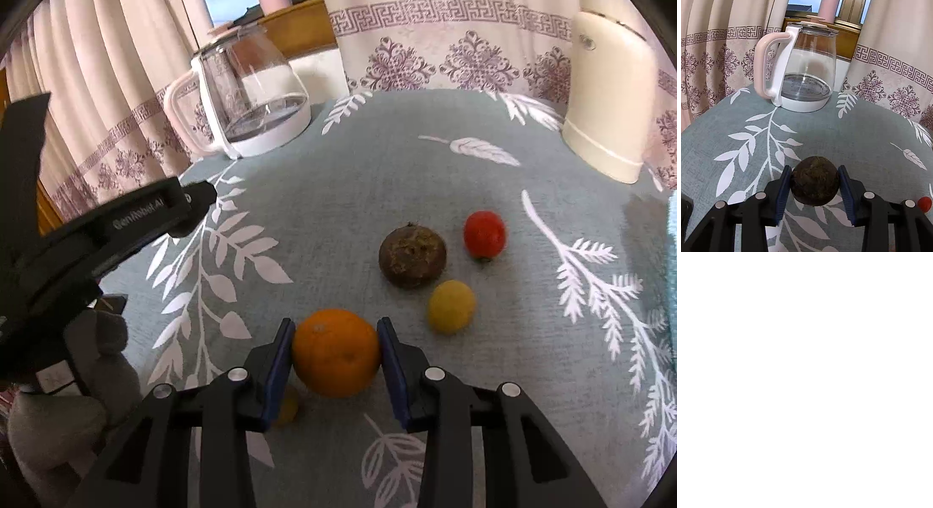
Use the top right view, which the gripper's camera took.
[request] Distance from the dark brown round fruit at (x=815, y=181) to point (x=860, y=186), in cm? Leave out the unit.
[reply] 3.3
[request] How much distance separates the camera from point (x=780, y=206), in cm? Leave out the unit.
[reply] 7.4
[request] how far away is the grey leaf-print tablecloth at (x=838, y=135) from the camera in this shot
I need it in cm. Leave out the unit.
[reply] 25.9
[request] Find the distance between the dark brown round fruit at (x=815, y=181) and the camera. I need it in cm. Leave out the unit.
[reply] 9.8
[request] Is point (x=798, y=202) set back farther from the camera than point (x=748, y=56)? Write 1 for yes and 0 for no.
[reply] 0
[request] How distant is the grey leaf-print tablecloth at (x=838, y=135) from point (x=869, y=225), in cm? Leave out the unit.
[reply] 21.3
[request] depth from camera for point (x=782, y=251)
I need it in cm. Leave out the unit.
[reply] 9.7
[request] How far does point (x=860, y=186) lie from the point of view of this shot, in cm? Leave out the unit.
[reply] 8.7
